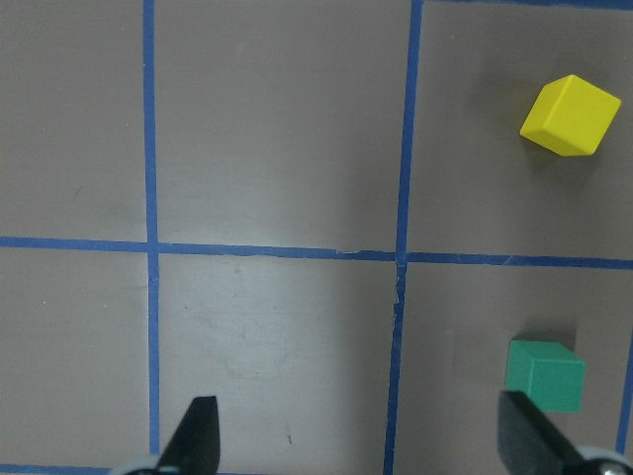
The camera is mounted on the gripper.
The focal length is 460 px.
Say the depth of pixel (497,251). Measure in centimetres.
roughly 44.7 cm

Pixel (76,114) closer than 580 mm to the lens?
yes

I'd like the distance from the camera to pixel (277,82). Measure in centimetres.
roughly 42.4 cm

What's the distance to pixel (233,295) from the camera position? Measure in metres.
roughly 0.453 m

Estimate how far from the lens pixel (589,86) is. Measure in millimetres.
roughly 377 mm

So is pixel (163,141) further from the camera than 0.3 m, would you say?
yes

